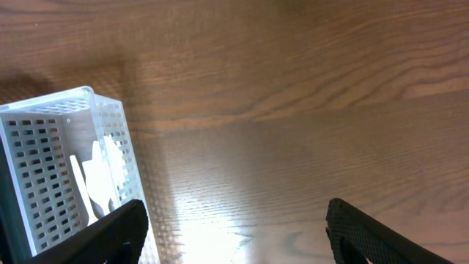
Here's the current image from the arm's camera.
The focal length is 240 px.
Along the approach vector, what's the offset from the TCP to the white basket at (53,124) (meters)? 0.252 meters
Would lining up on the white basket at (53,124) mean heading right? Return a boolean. false
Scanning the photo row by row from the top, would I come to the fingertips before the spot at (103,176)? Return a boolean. false
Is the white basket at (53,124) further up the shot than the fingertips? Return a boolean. true
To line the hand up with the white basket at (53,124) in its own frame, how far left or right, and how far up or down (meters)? 0.271 meters to the left, then 0.067 meters down
